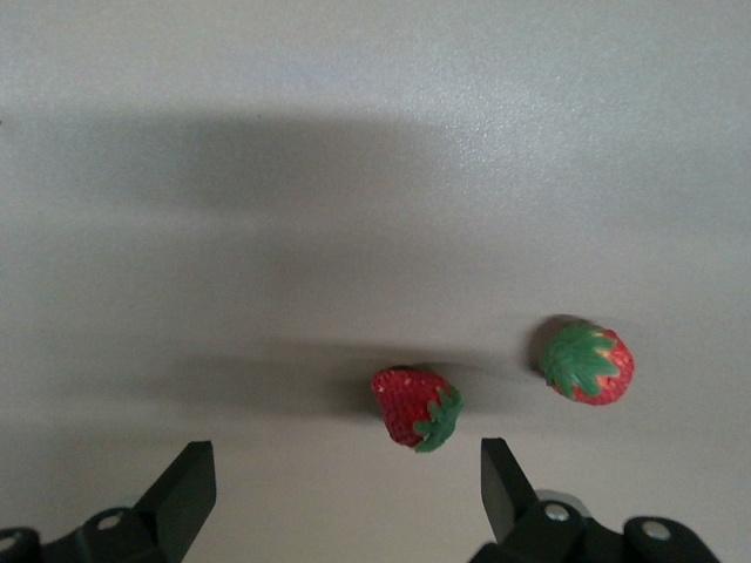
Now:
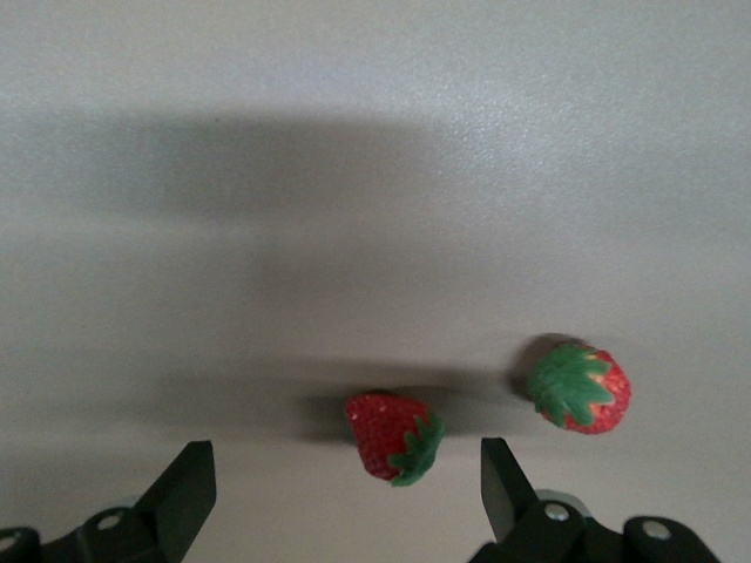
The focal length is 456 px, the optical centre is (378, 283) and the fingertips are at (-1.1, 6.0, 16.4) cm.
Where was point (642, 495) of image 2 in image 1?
[644, 471]
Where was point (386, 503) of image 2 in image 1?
[406, 470]
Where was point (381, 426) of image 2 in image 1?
[407, 397]
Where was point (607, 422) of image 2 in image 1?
[612, 393]
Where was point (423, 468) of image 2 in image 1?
[444, 435]
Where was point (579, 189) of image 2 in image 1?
[588, 182]
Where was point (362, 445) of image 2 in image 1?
[388, 414]
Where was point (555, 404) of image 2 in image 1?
[565, 376]
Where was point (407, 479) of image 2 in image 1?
[430, 444]
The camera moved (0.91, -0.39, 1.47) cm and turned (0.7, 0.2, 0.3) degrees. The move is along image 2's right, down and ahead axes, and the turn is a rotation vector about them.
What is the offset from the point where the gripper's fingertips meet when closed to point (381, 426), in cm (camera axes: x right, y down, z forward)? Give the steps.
In image 1: (407, 397)
Lens distortion: small
With the camera's turn undone = (407, 397) rotated by (-0.7, -0.2, -0.3) degrees = (406, 403)
Parallax in x = 406 - 381 = 25 px
Pixels from centre = 406 - 378 = 28 px
Depth = (focal length · move right - pixels from centre · move ahead) / parallax = (456 · 0.91 - 28 · 1.47) / 25 = (414.96 - 41.16) / 25 = 373.8 / 25 = 15.0 cm
Right of the camera = (x - centre x) · depth / focal length = (381 - 378) · 15.0 / 456 = 0.1 cm
Down from the camera = (y - centre y) · depth / focal length = (426 - 283) · 15.0 / 456 = 4.7 cm
From the fingertips = (right, down, depth) - fingertips = (0.1, 4.7, 15.0) - (-1.1, 6.0, 16.4) = (1.2, -1.3, -1.4) cm
Between the fingers? maybe
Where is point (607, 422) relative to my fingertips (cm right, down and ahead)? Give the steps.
In image 1: (612, 393)
Lens distortion: small
With the camera's turn undone = (612, 393) rotated by (-0.7, -0.2, -0.3) degrees = (611, 397)
Parallax in y = 397 - 422 = -25 px
Pixels from centre = 397 - 283 = 114 px
Depth = (focal length · move down - pixels from centre · move ahead) / parallax = (456 · (-0.39) - 114 · 1.47) / (-25) = (-177.84 - 167.58) / (-25) = -345.42 / (-25) = 13.8 cm
Right of the camera = (x - centre x) · depth / focal length = (607 - 378) · 13.8 / 456 = 6.9 cm
Down from the camera = (y - centre y) · depth / focal length = (422 - 283) · 13.8 / 456 = 4.2 cm
From the fingertips = (right, down, depth) - fingertips = (6.9, 4.2, 13.8) - (-1.1, 6.0, 16.4) = (8.0, -1.8, -2.6) cm
Between the fingers? no
